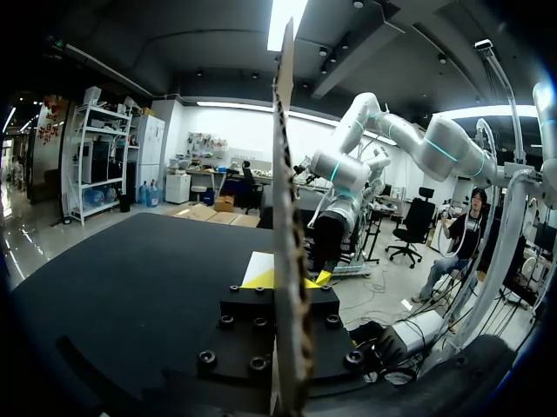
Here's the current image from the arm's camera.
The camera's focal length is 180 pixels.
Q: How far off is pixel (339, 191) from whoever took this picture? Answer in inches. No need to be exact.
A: About 21 in.
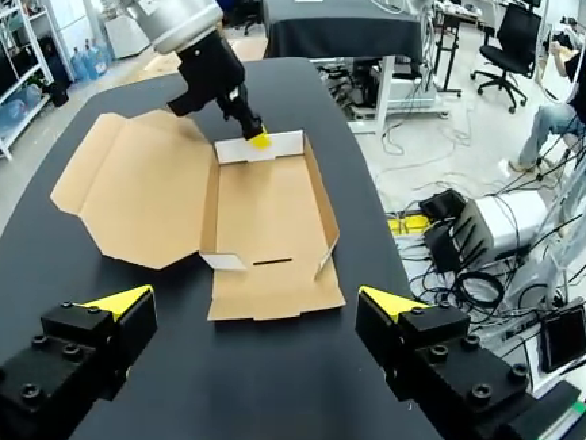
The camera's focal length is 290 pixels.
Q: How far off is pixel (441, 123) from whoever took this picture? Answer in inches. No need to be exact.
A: About 70 in.
